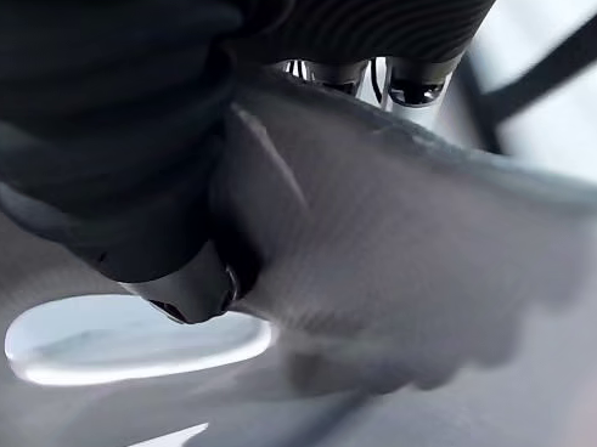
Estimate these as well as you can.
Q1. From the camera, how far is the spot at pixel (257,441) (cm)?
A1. 11.1 centimeters.

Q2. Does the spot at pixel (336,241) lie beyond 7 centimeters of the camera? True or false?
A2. True.

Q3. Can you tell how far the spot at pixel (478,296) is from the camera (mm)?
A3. 108 millimeters.

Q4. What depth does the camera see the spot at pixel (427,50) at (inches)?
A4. 3.5 inches.

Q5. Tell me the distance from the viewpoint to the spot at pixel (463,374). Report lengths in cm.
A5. 11.3 centimeters.

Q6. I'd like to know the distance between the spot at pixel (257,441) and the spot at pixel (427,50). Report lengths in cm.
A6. 11.4 centimeters.

